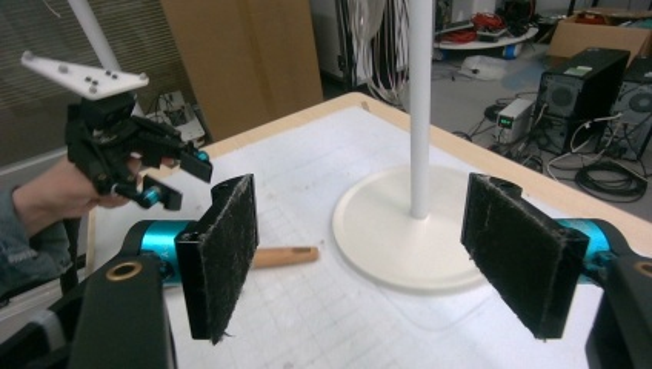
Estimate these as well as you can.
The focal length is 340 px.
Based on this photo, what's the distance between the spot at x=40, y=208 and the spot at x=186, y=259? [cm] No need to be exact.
The distance is about 42 cm.
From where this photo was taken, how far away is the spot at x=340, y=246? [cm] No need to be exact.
Roughly 38 cm from the viewpoint.
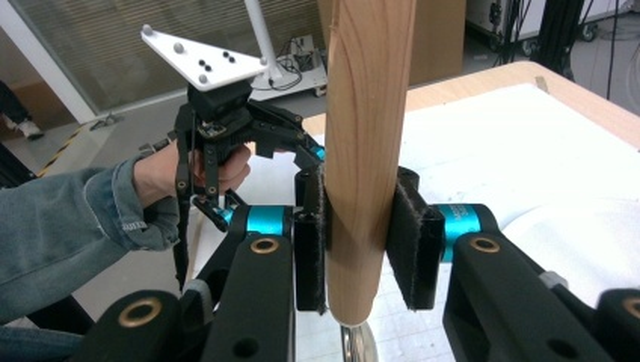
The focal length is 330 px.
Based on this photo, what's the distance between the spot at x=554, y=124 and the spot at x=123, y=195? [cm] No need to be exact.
The distance is about 52 cm.
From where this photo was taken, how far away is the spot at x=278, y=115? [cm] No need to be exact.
Roughly 31 cm from the viewpoint.
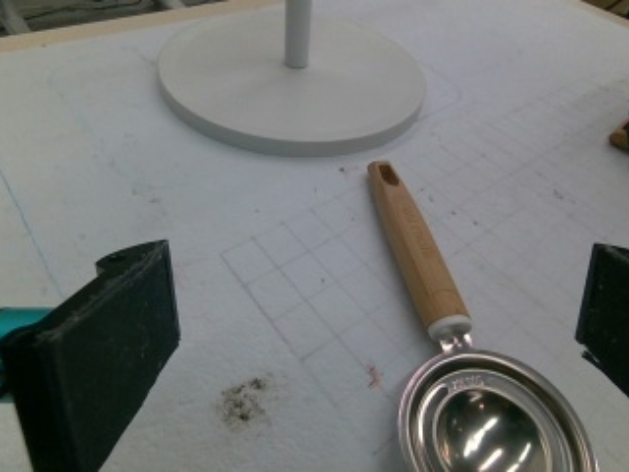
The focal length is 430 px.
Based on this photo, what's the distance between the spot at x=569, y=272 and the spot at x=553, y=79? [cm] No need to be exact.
The distance is about 25 cm.
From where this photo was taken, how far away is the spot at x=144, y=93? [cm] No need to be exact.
Roughly 31 cm from the viewpoint.
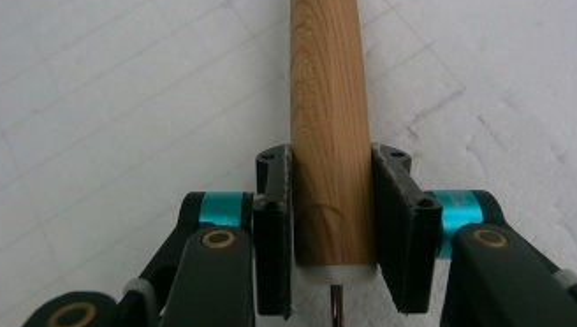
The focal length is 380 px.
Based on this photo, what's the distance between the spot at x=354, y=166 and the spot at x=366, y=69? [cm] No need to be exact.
The distance is about 6 cm.
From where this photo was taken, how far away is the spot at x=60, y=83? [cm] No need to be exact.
Roughly 14 cm from the viewpoint.
